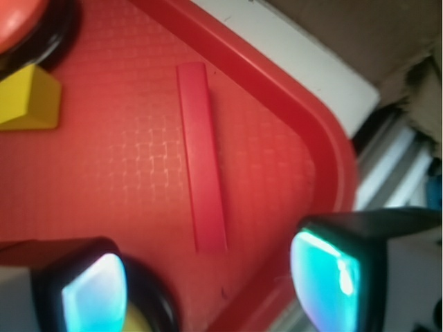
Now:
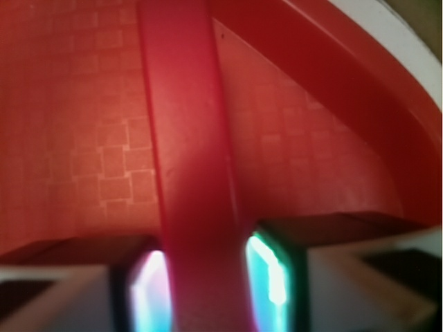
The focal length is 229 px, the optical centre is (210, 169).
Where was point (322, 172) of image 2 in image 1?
[268, 147]
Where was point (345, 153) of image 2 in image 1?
[282, 137]
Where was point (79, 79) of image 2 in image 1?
[139, 97]
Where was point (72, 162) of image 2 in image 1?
[135, 140]
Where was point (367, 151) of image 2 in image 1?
[295, 136]
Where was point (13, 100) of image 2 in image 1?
[101, 106]
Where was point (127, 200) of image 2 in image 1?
[164, 159]
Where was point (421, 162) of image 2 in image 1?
[321, 140]
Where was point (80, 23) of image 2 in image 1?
[138, 66]
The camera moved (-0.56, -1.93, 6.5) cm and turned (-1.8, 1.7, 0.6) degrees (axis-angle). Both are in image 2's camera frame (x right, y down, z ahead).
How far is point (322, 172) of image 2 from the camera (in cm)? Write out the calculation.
In image 1: (268, 147)
Lens distortion: small
Corrected for the turn = (268, 147) rotated by (1.8, -1.7, -0.6) degrees = (261, 139)
Shift in x = 261 - 322 = -61 px
Pixels from centre = 261 - 210 = 51 px
Depth = (focal length × move right - pixels from centre × move ahead) / shift = (229 × (-0.56) - 51 × 6.5) / (-61) = (-128.24 - 331.5) / (-61) = -459.74 / (-61) = 7.5 cm
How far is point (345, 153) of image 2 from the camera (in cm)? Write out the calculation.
In image 1: (282, 137)
Lens distortion: small
Corrected for the turn = (282, 137) rotated by (1.8, -1.7, -0.6) degrees = (275, 129)
Shift in x = 275 - 345 = -70 px
Pixels from centre = 275 - 210 = 65 px
Depth = (focal length × move right - pixels from centre × move ahead) / shift = (229 × (-0.56) - 65 × 6.5) / (-70) = (-128.24 - 422.5) / (-70) = -550.74 / (-70) = 7.9 cm
